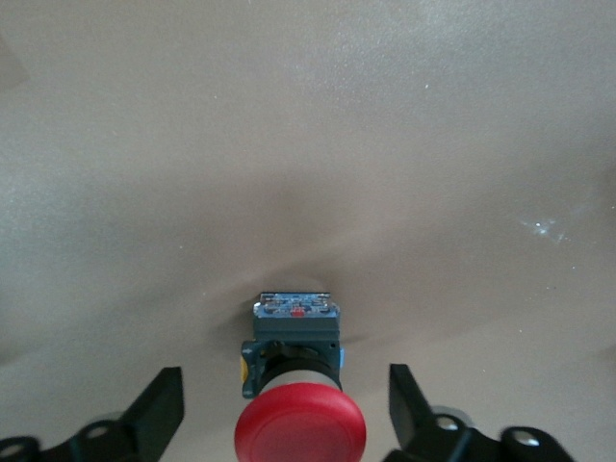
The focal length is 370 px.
Find how much deeper the spot at pixel (368, 328) is than the spot at pixel (63, 75) in this image. (Unit: millimetres) Digits only.
40
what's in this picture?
a push-button switch with a big red mushroom-shaped cap sits between two black gripper fingers on a plain grayish-beige surface.
What is the distance between the camera and the red button seen at (299, 424)? (Unit: millimetres) Digits only.
102
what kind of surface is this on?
it's a smooth, plain grayish-beige surface with a few scuffs.
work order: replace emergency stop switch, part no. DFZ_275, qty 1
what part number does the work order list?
it's DFZ_275
Is the spot at pixel (113, 322) or is the spot at pixel (464, 389) the farther one from the camera?
spot at pixel (464, 389)
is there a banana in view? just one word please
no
